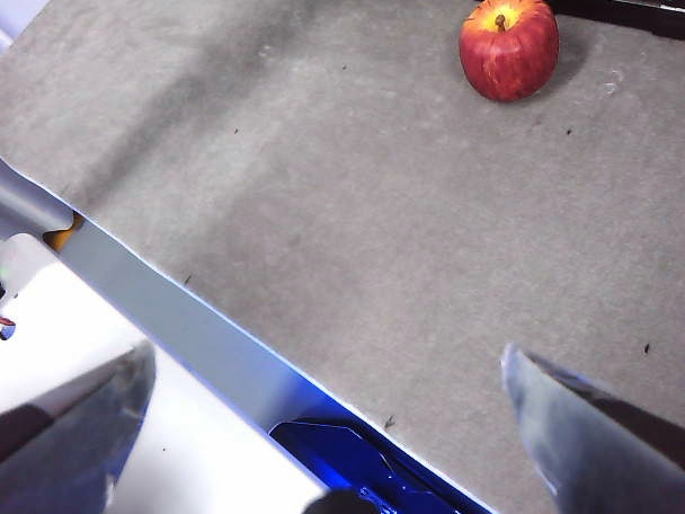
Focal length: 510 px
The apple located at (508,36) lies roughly 308mm from the fingertips.
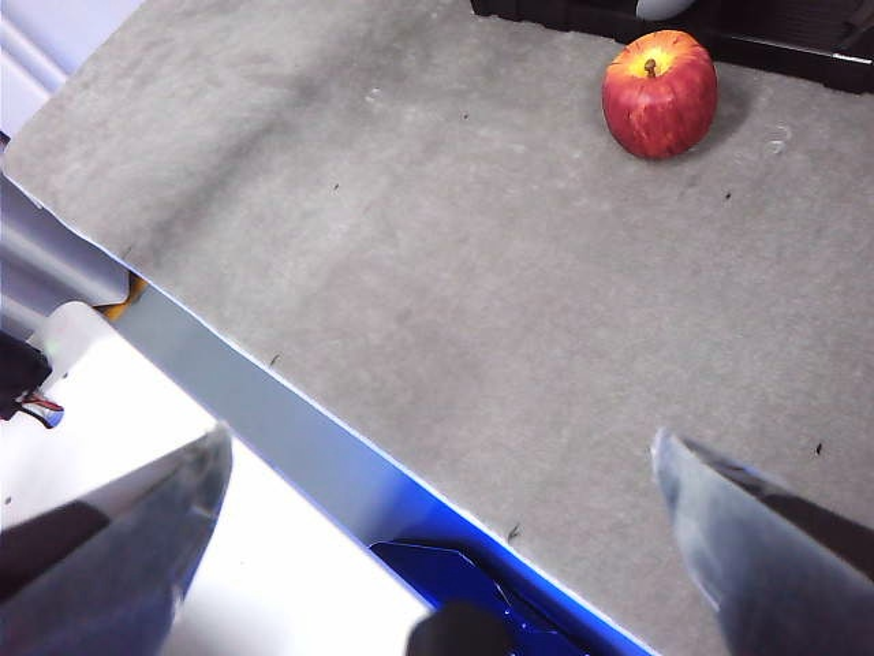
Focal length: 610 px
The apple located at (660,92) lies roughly 314mm from the fingertips.
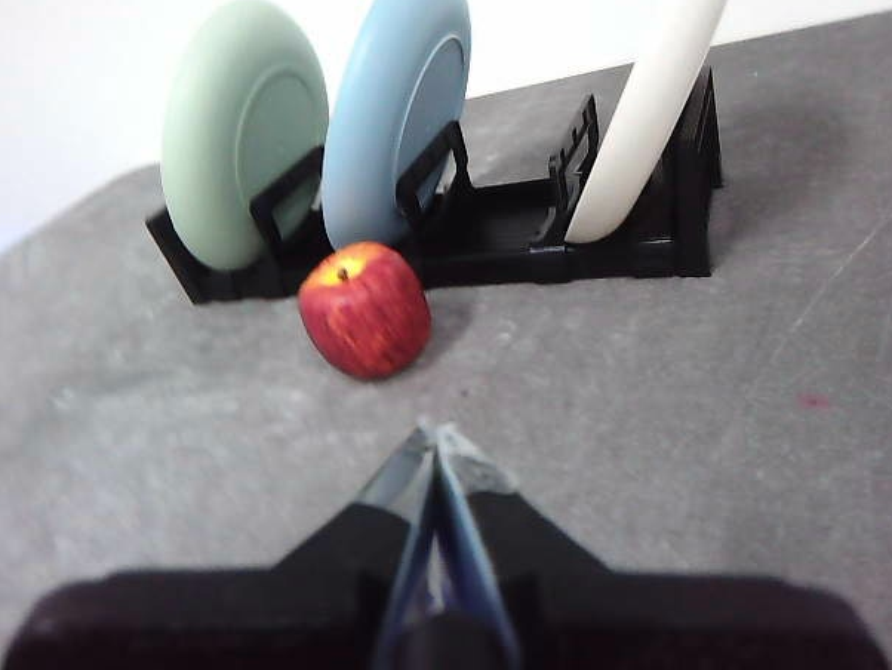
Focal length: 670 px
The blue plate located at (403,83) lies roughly 278mm from the fingertips.
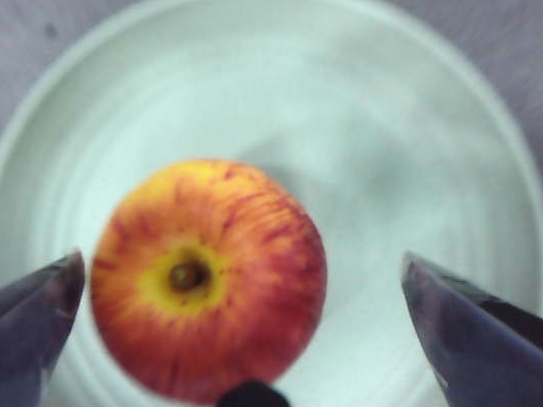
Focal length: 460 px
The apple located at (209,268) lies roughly 15mm from the fingertips.
